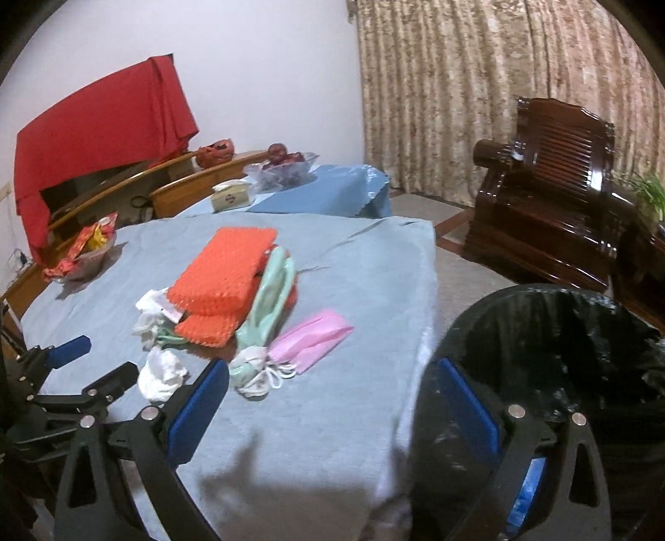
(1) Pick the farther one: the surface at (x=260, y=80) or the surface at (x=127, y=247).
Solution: the surface at (x=260, y=80)
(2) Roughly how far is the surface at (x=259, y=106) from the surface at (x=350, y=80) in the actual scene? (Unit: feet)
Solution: 3.4 feet
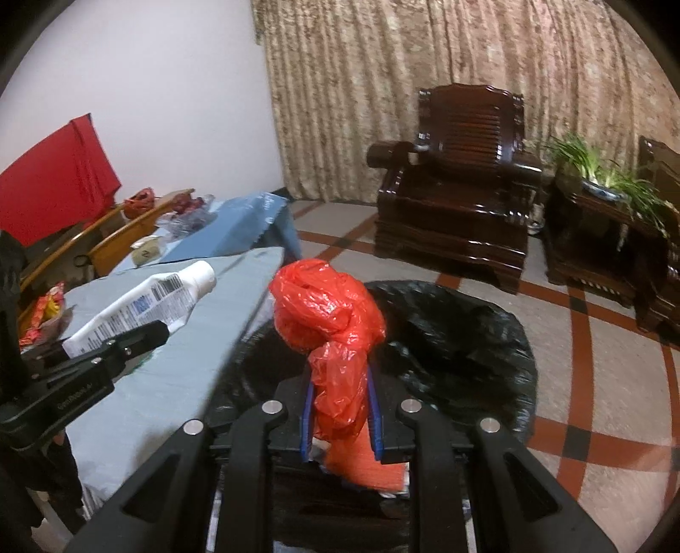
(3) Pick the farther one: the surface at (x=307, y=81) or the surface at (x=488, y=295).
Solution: the surface at (x=307, y=81)
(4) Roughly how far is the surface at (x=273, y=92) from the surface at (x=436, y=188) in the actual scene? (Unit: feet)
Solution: 6.7 feet
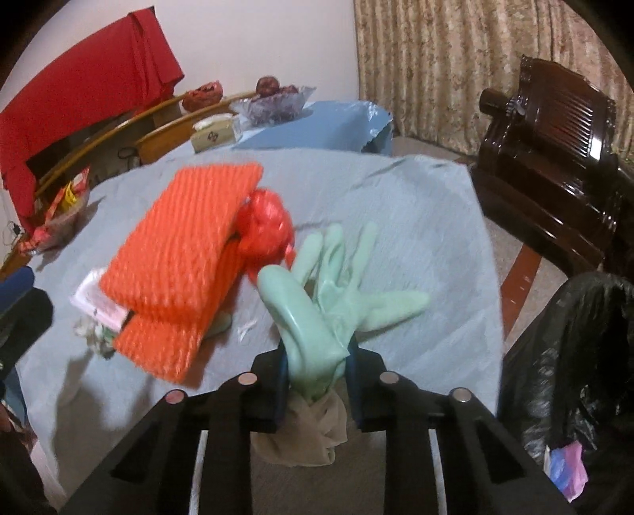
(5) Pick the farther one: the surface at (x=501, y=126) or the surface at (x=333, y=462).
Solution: the surface at (x=501, y=126)
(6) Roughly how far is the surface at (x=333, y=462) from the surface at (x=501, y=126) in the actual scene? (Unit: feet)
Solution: 4.2 feet
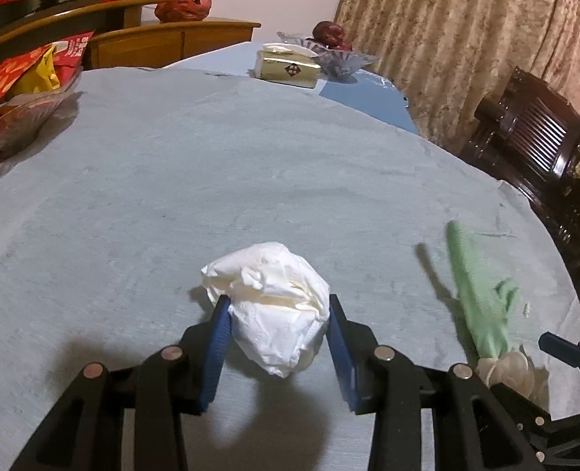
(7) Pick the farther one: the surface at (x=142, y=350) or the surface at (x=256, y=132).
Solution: the surface at (x=256, y=132)
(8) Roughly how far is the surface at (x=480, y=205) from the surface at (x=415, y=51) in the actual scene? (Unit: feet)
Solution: 6.7 feet
